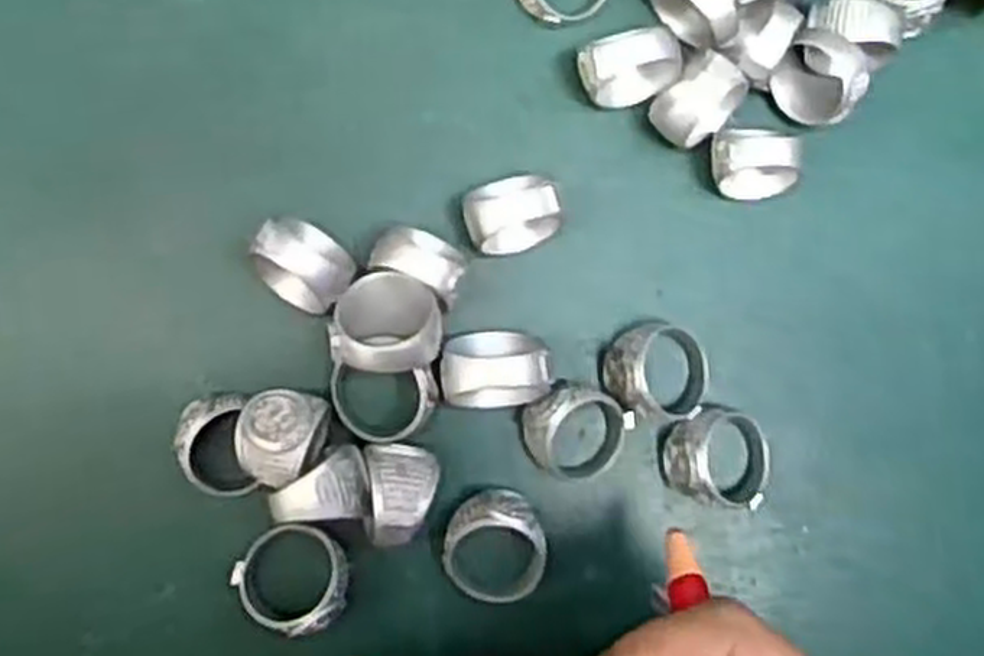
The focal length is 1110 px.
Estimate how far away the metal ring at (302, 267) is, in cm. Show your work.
Edge pixels: (256, 231), (343, 293)
Actual span ≈ 2.6 cm
Span in the image = √((343 − 256)² + (293 − 231)²) = 107 px
Depth = focal length × actual span / span in the image = 1110 × 2.6 / 107 = 27.0 cm
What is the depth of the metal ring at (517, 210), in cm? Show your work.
Edge pixels: (461, 214), (562, 214)
Actual span ≈ 2.6 cm
Span in the image = 562 − 461 = 101 px
Depth = focal length × actual span / span in the image = 1110 × 2.6 / 101 = 28.6 cm
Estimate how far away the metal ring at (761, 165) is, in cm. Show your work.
Edge pixels: (709, 164), (802, 164)
Actual span ≈ 2.4 cm
Span in the image = 802 − 709 = 93 px
Depth = focal length × actual span / span in the image = 1110 × 2.4 / 93 = 28.6 cm
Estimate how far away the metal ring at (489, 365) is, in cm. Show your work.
Edge pixels: (439, 370), (551, 370)
Actual span ≈ 2.8 cm
Span in the image = 551 − 439 = 112 px
Depth = focal length × actual span / span in the image = 1110 × 2.8 / 112 = 27.8 cm
